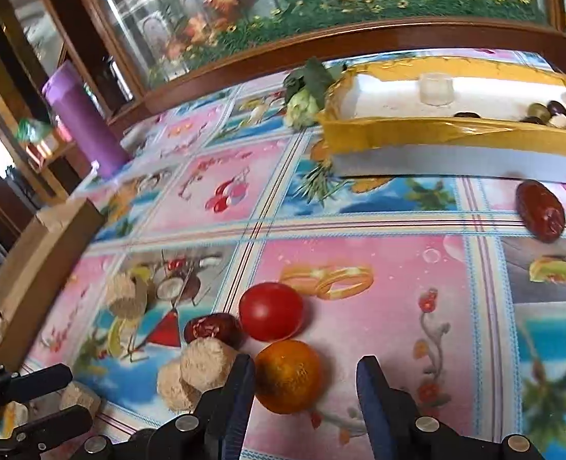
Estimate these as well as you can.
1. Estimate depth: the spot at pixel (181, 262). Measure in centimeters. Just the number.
22.7
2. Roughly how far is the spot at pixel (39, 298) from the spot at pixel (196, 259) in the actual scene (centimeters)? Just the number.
20.3
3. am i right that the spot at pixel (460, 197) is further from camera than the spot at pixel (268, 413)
Yes
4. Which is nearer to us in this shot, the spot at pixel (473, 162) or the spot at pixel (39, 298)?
spot at pixel (473, 162)
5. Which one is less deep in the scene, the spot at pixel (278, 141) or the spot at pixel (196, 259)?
spot at pixel (196, 259)
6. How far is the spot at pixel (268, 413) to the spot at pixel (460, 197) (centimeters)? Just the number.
17.2
